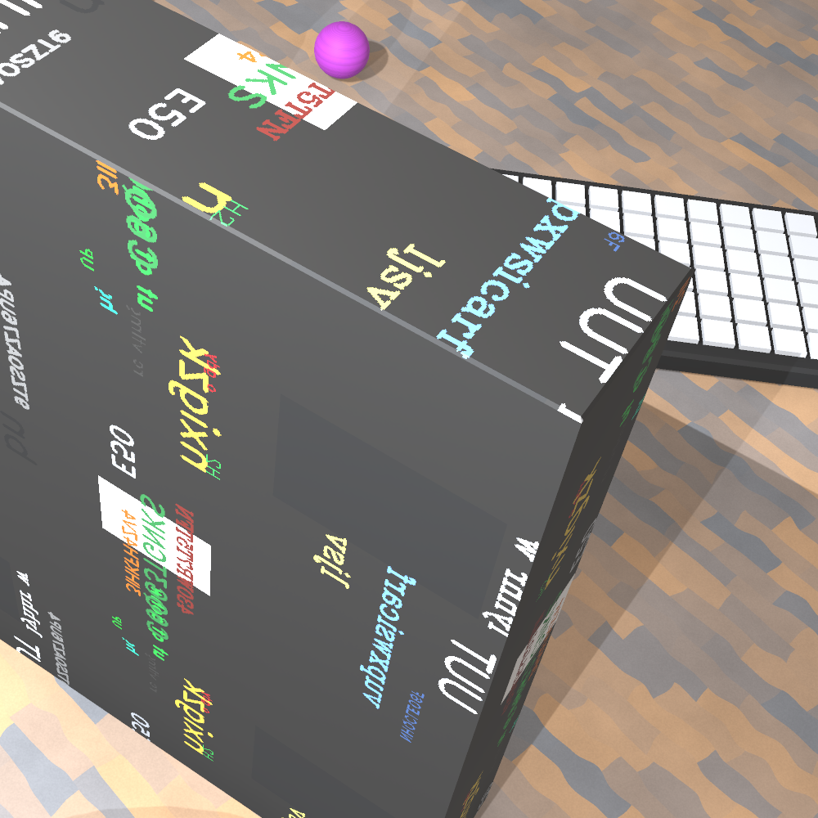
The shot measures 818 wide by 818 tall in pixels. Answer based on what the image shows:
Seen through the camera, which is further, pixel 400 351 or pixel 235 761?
pixel 235 761

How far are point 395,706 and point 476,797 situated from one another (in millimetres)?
111

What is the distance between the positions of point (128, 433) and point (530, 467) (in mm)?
139

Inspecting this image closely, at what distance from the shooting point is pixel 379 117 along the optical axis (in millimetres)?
333

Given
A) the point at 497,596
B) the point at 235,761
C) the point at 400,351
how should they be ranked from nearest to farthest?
the point at 400,351, the point at 497,596, the point at 235,761

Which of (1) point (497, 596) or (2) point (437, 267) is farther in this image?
(1) point (497, 596)

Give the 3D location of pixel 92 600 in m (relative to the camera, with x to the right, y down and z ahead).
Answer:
(-0.112, 0.068, 0.474)

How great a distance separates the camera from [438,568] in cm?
34.0

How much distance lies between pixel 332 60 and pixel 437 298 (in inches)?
21.30

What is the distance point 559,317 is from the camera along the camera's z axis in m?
0.30

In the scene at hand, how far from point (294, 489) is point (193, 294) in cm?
6.2

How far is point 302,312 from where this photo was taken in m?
0.30

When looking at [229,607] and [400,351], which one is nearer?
[400,351]

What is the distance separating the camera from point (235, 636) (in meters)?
0.43

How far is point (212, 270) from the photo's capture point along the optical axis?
0.31 meters

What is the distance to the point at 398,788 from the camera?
434mm

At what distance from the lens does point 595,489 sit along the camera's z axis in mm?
351

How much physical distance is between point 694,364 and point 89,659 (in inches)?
13.56

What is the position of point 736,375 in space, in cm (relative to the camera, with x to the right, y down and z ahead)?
(17.0, -1.7, 69.5)

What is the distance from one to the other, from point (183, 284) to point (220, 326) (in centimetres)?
1.3

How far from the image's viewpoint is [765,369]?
27.18 inches

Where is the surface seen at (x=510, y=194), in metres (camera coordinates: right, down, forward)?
(0.024, -0.051, 0.321)

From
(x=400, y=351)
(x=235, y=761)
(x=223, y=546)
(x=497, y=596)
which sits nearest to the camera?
(x=400, y=351)
